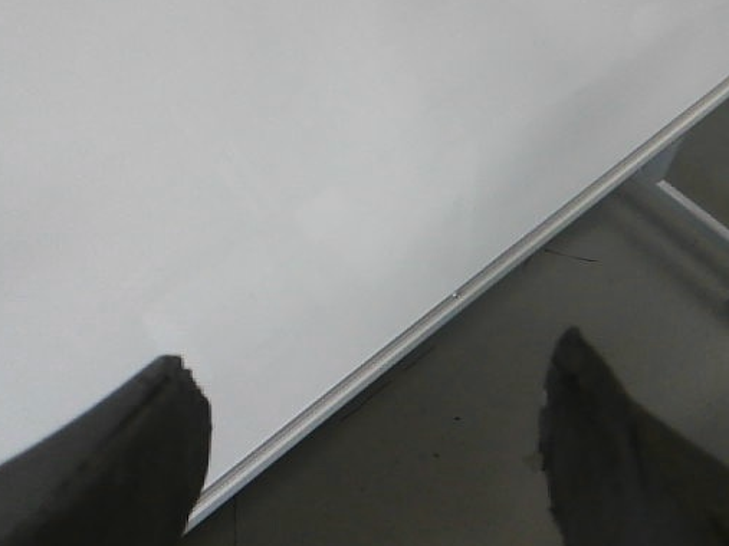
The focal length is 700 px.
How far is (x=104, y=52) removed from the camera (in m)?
0.332

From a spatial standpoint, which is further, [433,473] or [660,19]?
[433,473]

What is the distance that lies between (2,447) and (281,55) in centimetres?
25.2

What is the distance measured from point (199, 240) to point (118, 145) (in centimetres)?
6.8

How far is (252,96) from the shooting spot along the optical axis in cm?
37.8

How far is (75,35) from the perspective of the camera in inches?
12.73

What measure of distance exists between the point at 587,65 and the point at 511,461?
2.602ft

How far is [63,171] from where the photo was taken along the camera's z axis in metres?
0.342

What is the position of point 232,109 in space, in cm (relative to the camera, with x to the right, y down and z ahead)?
(-7.1, -8.7, 37.5)

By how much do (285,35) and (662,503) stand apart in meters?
0.341

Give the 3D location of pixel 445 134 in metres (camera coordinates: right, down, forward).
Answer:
(0.052, -0.090, 0.453)

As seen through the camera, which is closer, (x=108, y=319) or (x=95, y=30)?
(x=95, y=30)

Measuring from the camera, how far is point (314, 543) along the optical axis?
43.53 inches

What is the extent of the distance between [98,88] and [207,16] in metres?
0.064

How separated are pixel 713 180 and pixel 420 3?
115.7 centimetres

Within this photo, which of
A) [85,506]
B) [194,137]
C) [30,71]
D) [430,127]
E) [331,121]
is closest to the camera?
[85,506]

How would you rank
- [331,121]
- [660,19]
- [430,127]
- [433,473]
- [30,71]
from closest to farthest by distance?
[30,71] → [331,121] → [430,127] → [660,19] → [433,473]

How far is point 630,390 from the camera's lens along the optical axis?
3.907ft

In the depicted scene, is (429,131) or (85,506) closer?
(85,506)

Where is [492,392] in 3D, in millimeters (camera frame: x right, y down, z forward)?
(216, 202, 1197)

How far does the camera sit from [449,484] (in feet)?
3.720

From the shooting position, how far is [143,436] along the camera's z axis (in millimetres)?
94

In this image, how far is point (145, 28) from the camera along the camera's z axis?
33.8cm
